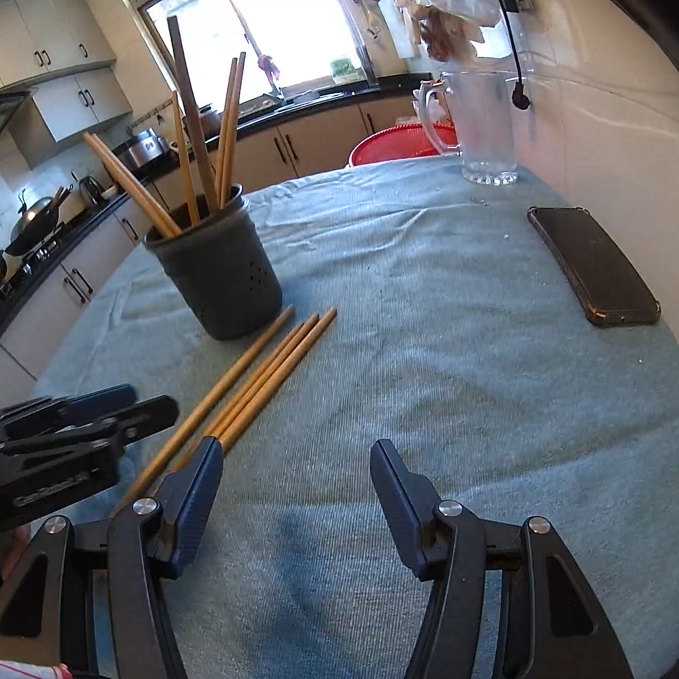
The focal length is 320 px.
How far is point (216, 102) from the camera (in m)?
1.47
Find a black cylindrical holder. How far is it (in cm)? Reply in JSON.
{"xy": [217, 262], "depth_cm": 20.4}
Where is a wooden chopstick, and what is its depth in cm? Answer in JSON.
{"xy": [185, 430], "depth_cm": 20.2}
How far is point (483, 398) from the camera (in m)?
0.15
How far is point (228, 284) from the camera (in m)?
0.22
